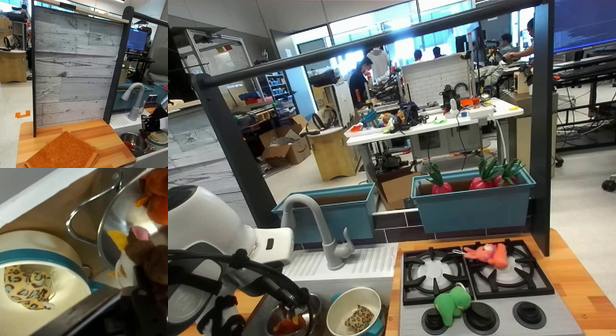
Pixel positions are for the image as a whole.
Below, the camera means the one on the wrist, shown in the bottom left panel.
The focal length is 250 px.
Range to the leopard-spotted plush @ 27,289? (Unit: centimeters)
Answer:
Somewhere near 24.4 centimeters.
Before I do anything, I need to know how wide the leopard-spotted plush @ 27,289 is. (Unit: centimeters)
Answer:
Just about 5.3 centimeters.
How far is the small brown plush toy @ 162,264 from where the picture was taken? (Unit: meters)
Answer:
Looks like 0.142 meters.
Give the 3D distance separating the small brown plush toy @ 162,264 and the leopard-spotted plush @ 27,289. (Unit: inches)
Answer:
6.2 inches
